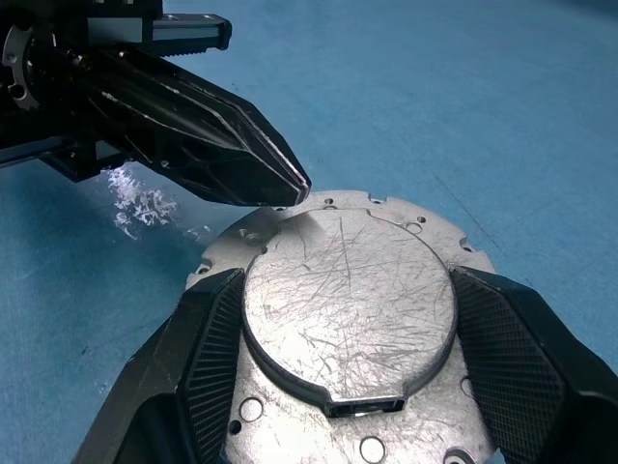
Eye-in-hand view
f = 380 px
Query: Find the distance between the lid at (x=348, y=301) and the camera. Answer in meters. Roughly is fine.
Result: 0.09 meters
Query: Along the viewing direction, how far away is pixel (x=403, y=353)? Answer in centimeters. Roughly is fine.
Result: 9 centimeters
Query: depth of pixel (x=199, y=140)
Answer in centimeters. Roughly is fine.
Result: 10 centimeters
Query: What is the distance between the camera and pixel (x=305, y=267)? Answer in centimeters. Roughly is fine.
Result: 10 centimeters
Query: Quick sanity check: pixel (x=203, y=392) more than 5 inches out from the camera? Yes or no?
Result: no
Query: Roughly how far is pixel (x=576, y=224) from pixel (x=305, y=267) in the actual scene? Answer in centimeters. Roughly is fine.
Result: 16 centimeters
